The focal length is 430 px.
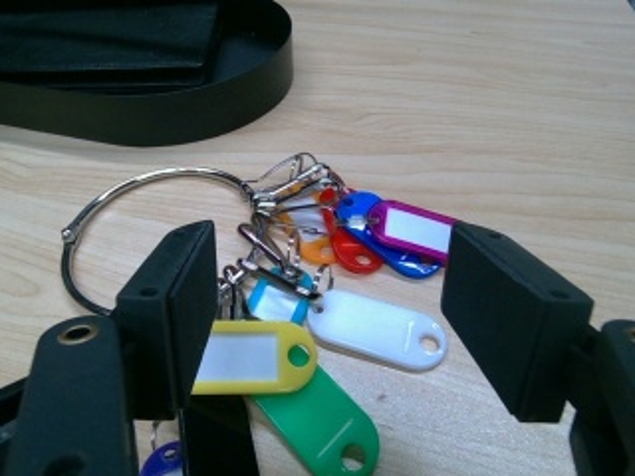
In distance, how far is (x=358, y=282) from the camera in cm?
16.6

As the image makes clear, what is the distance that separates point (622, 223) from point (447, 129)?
9.3cm

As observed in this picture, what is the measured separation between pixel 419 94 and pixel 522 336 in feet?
0.72

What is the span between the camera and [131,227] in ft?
0.61

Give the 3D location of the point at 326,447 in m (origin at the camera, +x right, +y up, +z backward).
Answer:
(0.002, -0.058, -0.120)

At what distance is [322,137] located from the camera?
23.4 centimetres

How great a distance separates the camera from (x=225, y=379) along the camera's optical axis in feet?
0.41

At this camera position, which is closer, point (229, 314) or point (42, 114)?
point (229, 314)

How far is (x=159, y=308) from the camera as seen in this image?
0.07 m

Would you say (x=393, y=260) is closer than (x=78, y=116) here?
Yes

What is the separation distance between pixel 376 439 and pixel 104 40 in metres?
0.29

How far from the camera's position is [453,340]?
15.0 cm

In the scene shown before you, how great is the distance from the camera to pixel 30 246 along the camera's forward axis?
178 mm

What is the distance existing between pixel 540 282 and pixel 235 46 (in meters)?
0.29

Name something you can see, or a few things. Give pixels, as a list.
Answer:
- large silver metal ring (124,199)

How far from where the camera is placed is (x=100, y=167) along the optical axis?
0.21m

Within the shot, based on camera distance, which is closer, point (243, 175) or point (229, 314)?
point (229, 314)

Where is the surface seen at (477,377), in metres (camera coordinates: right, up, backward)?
(0.051, -0.045, -0.141)
